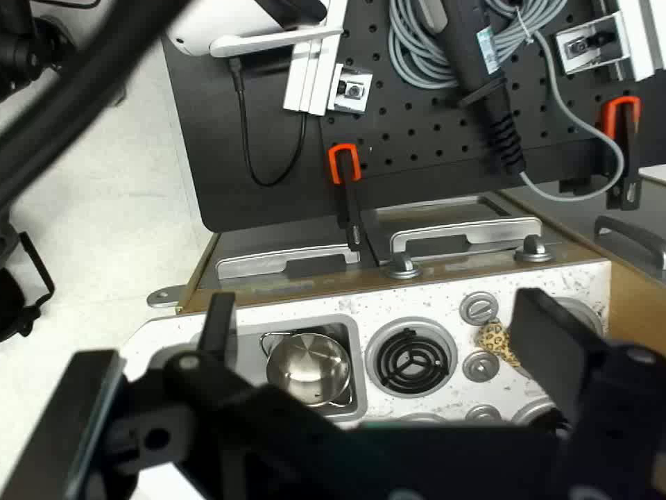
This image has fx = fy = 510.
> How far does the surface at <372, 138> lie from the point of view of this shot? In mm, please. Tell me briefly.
The distance from the camera to the surface at <372, 138> is 576 mm.
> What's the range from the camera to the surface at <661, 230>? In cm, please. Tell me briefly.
From the lens, the surface at <661, 230> is about 78.6 cm away.
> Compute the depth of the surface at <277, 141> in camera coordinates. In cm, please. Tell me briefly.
The range from the camera to the surface at <277, 141> is 57.7 cm.
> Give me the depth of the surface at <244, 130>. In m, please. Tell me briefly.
The camera sees the surface at <244, 130> at a depth of 0.569 m.
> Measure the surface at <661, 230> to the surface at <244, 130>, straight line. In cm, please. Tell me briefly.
As the crow flies, the surface at <661, 230> to the surface at <244, 130> is 62.4 cm.
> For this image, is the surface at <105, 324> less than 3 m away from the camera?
yes
